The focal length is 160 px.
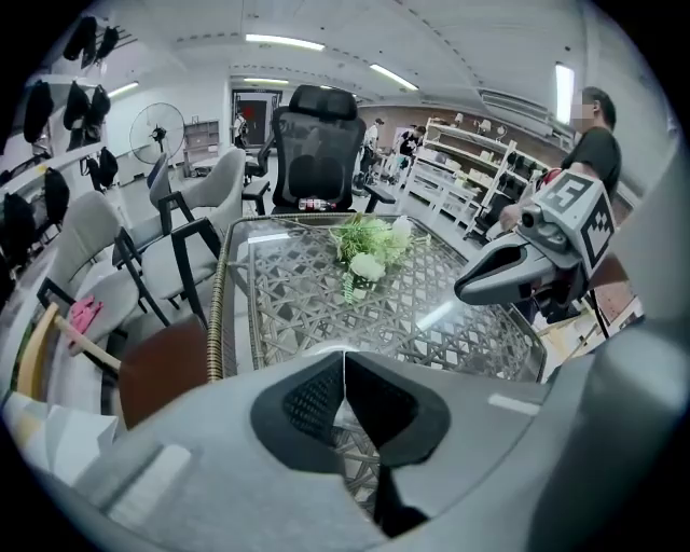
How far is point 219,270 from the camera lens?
23.1cm

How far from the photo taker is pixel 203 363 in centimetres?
31.8

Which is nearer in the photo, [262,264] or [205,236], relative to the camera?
[262,264]

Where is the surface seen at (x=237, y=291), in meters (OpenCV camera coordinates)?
(-0.171, 0.030, 0.233)

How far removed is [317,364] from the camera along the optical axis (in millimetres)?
87

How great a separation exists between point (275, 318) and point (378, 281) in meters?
0.194

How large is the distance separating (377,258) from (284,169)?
84.9cm

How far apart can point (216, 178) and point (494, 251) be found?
990 mm

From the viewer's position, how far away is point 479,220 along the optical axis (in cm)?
229.8

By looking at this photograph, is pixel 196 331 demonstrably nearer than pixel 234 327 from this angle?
No

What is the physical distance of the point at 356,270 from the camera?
0.261 m

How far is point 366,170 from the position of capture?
111.69 inches

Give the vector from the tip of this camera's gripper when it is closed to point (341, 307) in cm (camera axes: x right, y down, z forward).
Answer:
(-1.3, 0.1, 13.8)

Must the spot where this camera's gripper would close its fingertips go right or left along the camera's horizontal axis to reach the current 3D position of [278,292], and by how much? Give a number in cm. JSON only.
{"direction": "left", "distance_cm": 11.1}

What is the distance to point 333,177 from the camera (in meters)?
0.886

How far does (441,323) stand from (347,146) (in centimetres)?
99.4

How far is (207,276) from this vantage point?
497mm

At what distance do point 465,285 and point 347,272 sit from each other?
193mm

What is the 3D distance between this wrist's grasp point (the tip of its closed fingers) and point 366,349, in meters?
0.111

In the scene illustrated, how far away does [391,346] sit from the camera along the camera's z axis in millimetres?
216

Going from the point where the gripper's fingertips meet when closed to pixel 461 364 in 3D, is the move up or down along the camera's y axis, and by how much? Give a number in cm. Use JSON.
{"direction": "down", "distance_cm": 9.5}

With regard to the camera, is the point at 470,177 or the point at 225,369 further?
the point at 470,177

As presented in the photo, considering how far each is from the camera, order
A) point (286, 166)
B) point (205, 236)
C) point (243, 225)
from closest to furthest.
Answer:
point (243, 225), point (205, 236), point (286, 166)

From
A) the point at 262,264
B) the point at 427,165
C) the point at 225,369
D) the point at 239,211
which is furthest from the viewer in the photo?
the point at 427,165

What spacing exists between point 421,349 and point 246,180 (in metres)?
2.837

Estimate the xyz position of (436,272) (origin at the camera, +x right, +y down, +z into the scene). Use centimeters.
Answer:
(23.1, -0.2, 37.7)

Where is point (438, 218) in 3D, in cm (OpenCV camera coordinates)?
(192.1, -112.1, 295.2)
